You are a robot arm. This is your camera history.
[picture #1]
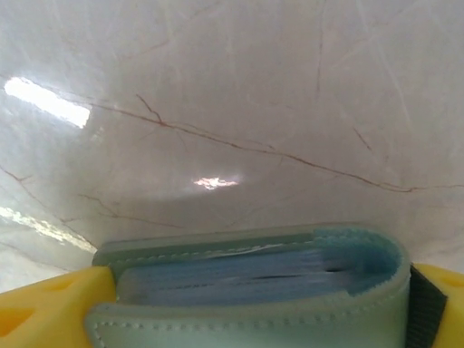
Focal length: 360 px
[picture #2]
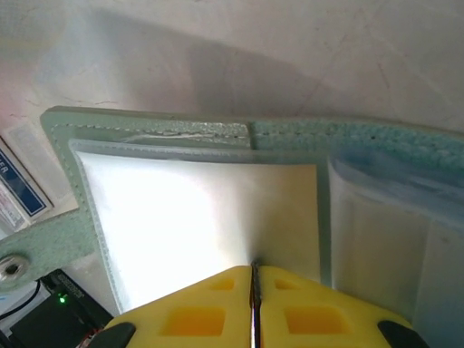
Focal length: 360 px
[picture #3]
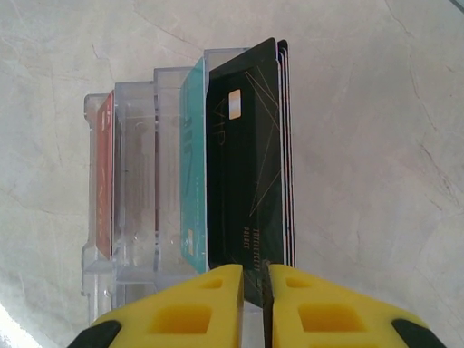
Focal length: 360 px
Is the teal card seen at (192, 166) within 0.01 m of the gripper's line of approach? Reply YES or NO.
NO
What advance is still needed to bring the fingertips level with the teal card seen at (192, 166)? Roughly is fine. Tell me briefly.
0.06 m from the fingertips.
